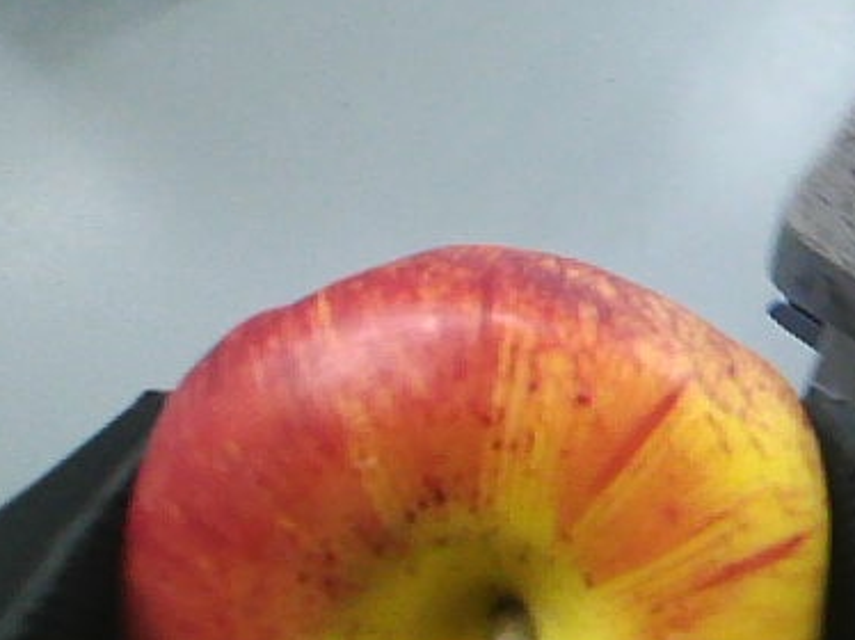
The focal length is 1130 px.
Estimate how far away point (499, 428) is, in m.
0.096
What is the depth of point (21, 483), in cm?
118.9
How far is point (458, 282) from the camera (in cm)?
10.4
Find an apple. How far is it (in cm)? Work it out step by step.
Pixel: (476, 517)
Edge pixels: (129, 513), (826, 513)
Span in the image = 826 - 129 = 697 px
Physical span ≈ 5.9 cm
Distance = focal length * physical span / span in the image = 1130 * 5.9 / 697 = 9.6 cm
